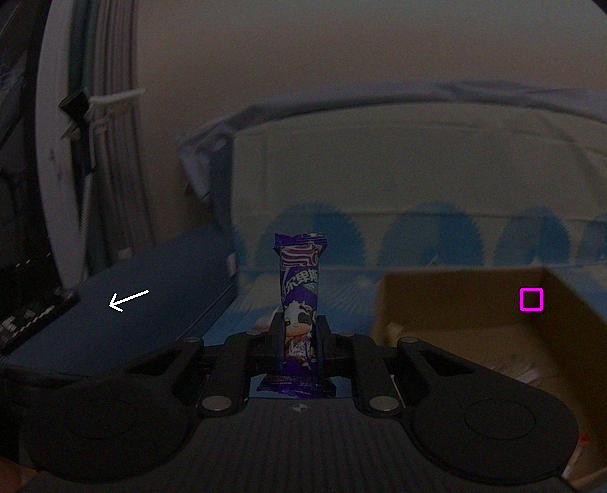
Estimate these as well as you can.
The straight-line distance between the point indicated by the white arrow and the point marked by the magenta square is six hundred fifty-two millimetres.
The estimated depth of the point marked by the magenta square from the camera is three hundred thirty-six millimetres.
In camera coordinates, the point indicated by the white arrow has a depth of three hundred fifty-one millimetres.
